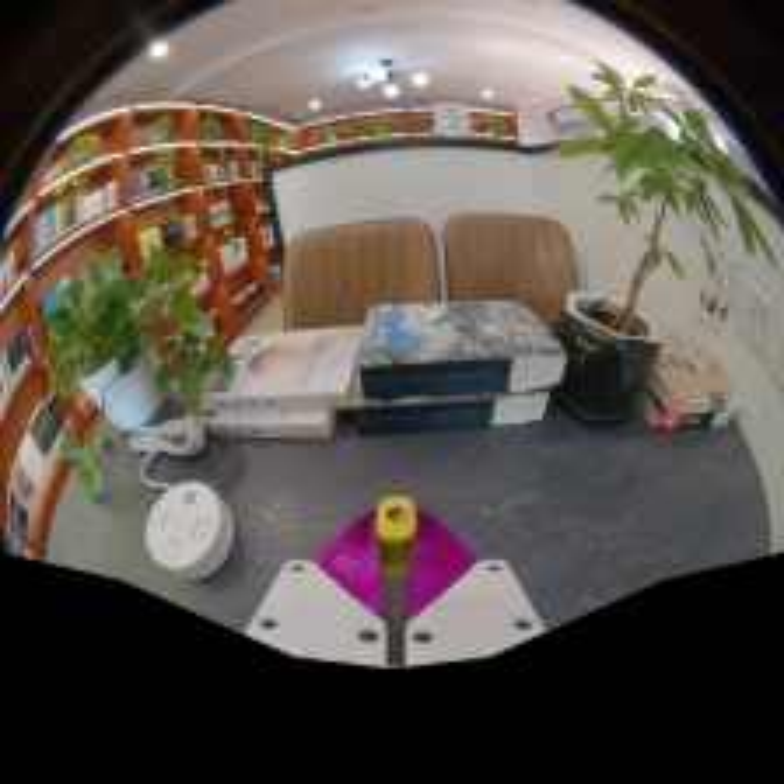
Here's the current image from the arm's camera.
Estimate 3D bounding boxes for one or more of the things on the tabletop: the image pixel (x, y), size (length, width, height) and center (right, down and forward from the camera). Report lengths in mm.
- white round power strip: [190, 530], [100, 94, 32], [-191, 134, 221] mm

